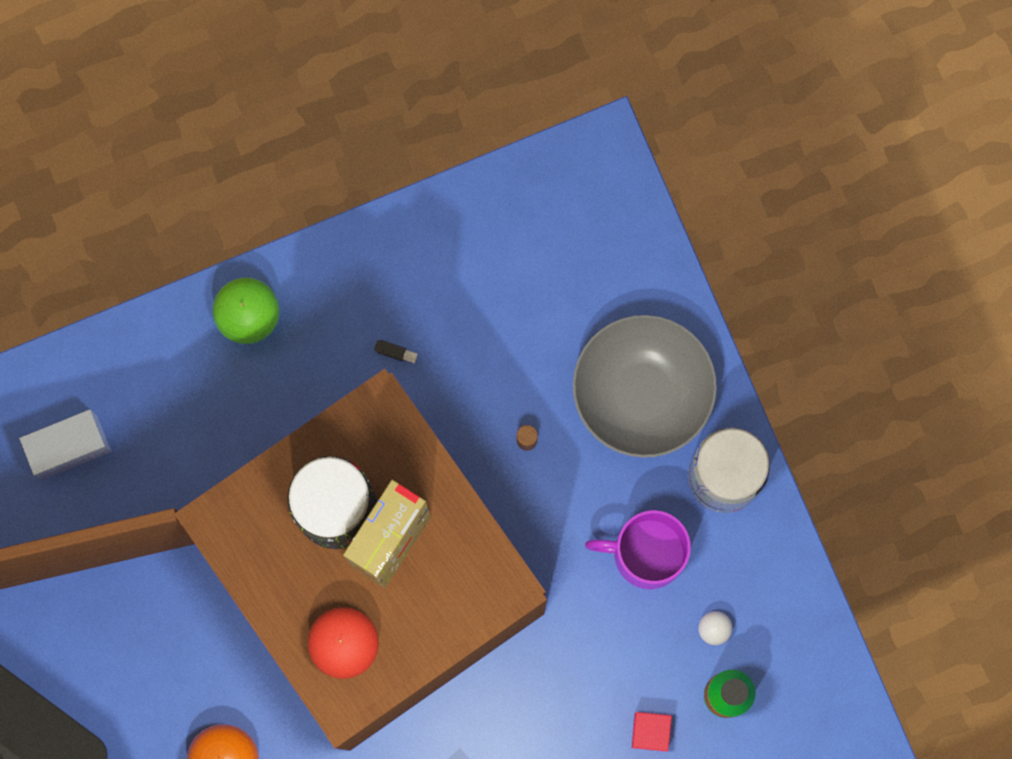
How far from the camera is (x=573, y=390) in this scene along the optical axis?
3226 mm

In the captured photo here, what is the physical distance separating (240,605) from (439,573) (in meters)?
0.218

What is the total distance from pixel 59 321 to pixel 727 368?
133.1 cm

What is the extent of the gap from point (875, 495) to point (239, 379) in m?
1.261

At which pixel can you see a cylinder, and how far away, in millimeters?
[527, 438], 3219 millimeters

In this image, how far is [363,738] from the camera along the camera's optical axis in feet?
10.332

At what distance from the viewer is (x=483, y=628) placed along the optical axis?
9.699ft

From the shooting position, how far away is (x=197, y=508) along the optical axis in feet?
9.764

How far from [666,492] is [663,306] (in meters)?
0.225

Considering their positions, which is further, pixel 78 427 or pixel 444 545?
pixel 78 427

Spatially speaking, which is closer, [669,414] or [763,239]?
[669,414]

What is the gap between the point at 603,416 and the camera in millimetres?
3260

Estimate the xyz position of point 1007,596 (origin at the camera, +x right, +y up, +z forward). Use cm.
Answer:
(76.0, -32.9, 413.9)

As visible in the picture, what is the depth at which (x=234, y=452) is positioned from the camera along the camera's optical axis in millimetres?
3269

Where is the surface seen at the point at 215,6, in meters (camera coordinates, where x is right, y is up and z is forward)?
(-0.455, 0.585, 4.276)

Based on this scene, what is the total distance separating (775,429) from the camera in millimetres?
4177

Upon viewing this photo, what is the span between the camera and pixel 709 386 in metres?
3.237

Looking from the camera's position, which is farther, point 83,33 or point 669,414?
point 83,33

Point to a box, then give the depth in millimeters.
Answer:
[388,534], 2793 millimeters
